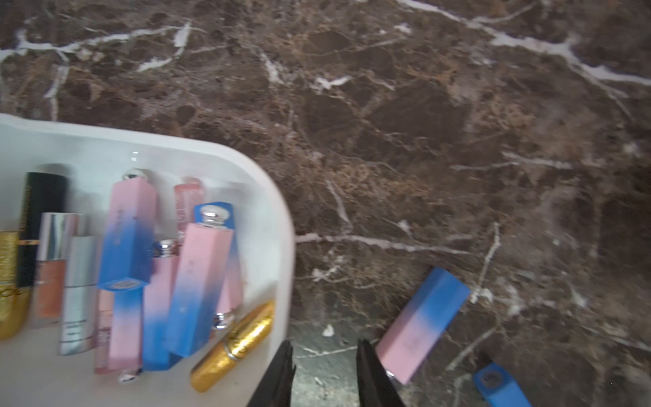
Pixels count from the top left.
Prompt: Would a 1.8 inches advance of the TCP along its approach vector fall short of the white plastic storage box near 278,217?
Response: no

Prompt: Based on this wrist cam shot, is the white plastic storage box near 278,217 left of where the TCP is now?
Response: yes

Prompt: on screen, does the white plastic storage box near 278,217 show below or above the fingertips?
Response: above

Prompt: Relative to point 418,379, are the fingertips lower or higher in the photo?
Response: higher

